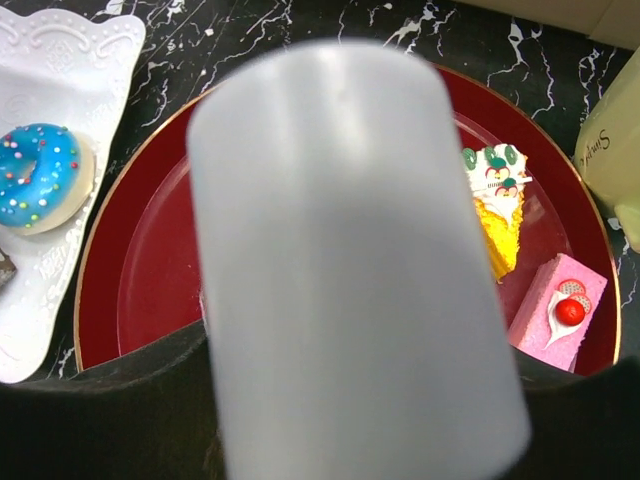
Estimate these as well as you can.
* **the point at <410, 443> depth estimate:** 6.4 centimeters
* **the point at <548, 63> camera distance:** 29.8 centimeters
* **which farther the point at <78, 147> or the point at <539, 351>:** the point at <78, 147>
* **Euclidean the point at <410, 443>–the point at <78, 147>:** 27.4 centimeters
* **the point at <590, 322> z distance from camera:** 22.5 centimeters
